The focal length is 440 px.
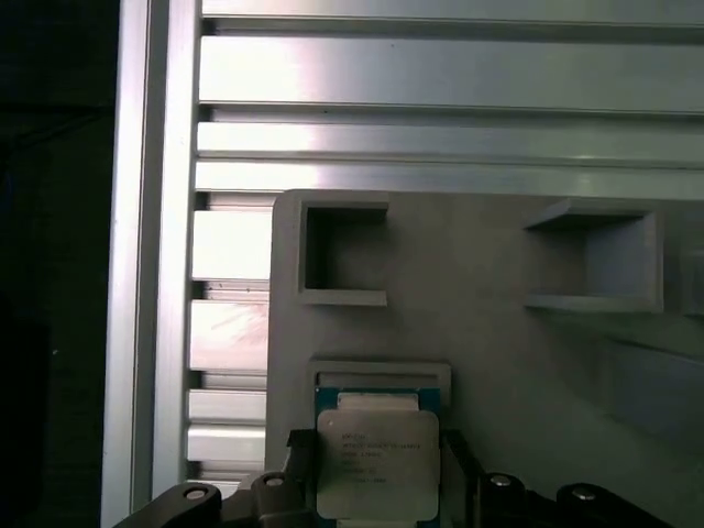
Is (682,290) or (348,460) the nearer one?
(348,460)

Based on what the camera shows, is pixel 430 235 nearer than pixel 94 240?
Yes

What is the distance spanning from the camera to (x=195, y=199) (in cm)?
19.7

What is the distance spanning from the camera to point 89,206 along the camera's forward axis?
1.026 m

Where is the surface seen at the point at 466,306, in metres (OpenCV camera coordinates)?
(0.050, 0.016, 0.186)

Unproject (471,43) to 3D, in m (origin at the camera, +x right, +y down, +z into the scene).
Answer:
(0.055, -0.101, 0.195)

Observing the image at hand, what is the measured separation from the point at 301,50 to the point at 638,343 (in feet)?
0.638

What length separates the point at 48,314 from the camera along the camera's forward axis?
1.021 metres

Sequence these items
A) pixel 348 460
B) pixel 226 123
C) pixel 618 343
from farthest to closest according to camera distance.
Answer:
1. pixel 226 123
2. pixel 618 343
3. pixel 348 460

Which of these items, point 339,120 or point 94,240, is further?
point 94,240

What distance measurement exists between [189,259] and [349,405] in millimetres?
99

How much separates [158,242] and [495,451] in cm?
17.3

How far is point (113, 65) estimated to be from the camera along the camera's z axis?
103.0cm

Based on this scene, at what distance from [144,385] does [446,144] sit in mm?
173

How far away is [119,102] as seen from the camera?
0.196 m

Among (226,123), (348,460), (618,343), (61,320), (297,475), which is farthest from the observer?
(61,320)

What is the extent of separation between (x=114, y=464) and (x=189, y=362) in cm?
5.6

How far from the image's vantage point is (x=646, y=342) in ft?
0.609

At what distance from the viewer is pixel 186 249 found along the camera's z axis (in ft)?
0.641

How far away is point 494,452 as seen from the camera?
184mm

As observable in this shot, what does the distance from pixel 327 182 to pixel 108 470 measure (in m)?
0.162

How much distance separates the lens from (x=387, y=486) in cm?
14.8

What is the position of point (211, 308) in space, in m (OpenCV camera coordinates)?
(-0.062, 0.018, 0.195)
